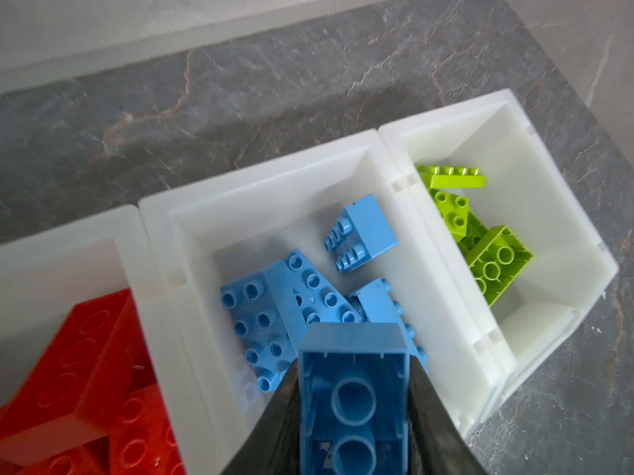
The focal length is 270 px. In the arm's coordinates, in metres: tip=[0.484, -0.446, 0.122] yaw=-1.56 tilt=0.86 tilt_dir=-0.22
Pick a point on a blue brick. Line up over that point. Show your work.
Blue brick: at (353, 414)
Where the gripper would land: (354, 378)
Offset right in the picture ≈ -0.005 m
Offset up in the picture ≈ -0.006 m
Picture right, in the arm's axes = (cos(yaw), sin(yaw)) = (cos(-1.56), sin(-1.56)) = (0.011, -1.000)
Picture up, in the arm's axes = (-sin(yaw), cos(yaw)) = (1.000, 0.011)
Move = offset right * picture right + offset up * picture up = -0.005 * (0.011, -1.000) + (-0.006) * (1.000, 0.011) = (-0.006, 0.005) m
Goal = tip + move = (0.484, -0.446) + (-0.006, 0.005) = (0.478, -0.441) m
Length of the move = sqrt((-0.006)^2 + 0.005^2) = 0.008 m
Lined up already (within 0.02 m)? 0.008 < 0.02, so yes
